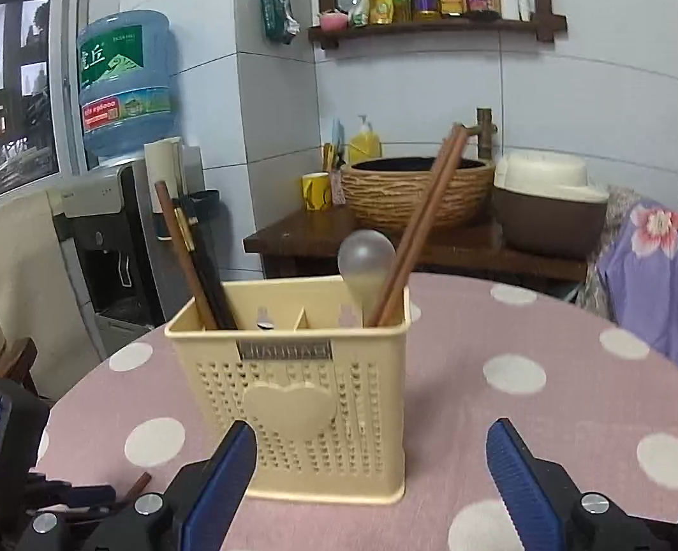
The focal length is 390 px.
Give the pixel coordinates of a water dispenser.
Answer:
(110, 243)

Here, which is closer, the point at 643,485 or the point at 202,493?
the point at 202,493

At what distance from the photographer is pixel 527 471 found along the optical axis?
0.078 m

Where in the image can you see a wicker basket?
[416, 192]

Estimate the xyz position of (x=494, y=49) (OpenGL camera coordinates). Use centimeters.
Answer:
(43.1, 67.8, -94.7)

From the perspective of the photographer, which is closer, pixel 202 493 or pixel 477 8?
pixel 202 493

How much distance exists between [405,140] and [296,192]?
37.4 cm

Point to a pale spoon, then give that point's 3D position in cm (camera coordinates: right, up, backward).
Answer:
[368, 259], at (1.8, 1.0, -24.3)

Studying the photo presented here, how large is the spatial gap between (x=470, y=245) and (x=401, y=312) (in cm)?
58.1

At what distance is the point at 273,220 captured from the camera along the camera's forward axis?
3.591 ft

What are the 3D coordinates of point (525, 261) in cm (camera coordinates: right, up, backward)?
(35.7, 3.5, -69.6)

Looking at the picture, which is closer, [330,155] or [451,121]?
[451,121]

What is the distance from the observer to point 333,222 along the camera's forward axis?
1.020m

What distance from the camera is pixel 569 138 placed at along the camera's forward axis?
95.4 cm

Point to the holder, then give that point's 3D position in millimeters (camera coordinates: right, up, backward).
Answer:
[307, 396], at (-18, -68, -215)

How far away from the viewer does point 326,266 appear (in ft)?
3.199

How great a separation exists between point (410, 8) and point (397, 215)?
2.193 ft

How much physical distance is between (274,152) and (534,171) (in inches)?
27.70

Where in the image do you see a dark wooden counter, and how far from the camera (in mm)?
[307, 236], 923 mm

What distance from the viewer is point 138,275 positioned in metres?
0.886

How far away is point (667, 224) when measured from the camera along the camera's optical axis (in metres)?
0.544

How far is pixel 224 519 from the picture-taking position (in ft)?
0.267
